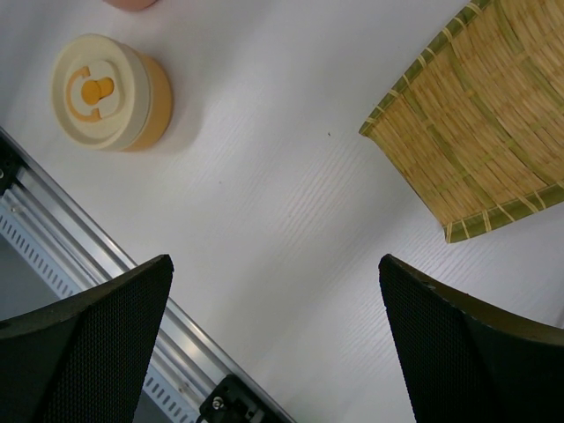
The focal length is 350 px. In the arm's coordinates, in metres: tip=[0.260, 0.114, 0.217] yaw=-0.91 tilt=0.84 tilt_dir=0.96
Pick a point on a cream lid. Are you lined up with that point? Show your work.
Cream lid: pixel (100, 88)
Where the gripper would land if lowered vertically: (340, 219)
Gap right in the image ≈ -0.235 m
Gap up in the image ≈ 0.129 m
Image right, in the arm's axes = (cos(yaw), sin(yaw)) = (cos(-0.91), sin(-0.91)) = (0.614, -0.790)
Image up, in the arm's axes = (-sin(yaw), cos(yaw)) = (0.790, 0.614)
Move = gap right × image right + gap up × image up = -0.235 × (0.614, -0.790) + 0.129 × (0.790, 0.614) = (-0.042, 0.265) m
Goal = tip + move = (0.260, 0.114) + (-0.042, 0.265) = (0.218, 0.379) m
Length of the move = √((-0.042)² + 0.265²) = 0.268 m
Lined up (within 0.02 m)? 0.268 ≥ 0.02, so no
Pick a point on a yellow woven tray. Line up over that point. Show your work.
Yellow woven tray: pixel (469, 125)
Where the gripper would land if lowered vertically: (340, 219)
Gap right in the image ≈ 0.109 m
Gap up in the image ≈ 0.085 m
Image right, in the arm's axes = (cos(yaw), sin(yaw)) = (cos(-0.91), sin(-0.91)) = (0.614, -0.790)
Image up, in the arm's axes = (-sin(yaw), cos(yaw)) = (0.790, 0.614)
Move = gap right × image right + gap up × image up = 0.109 × (0.614, -0.790) + 0.085 × (0.790, 0.614) = (0.134, -0.034) m
Goal = tip + move = (0.260, 0.114) + (0.134, -0.034) = (0.394, 0.080) m
Length of the move = √(0.134² + (-0.034)²) = 0.138 m
Lined up before the move (within 0.02 m)? 0.138 ≥ 0.02, so no
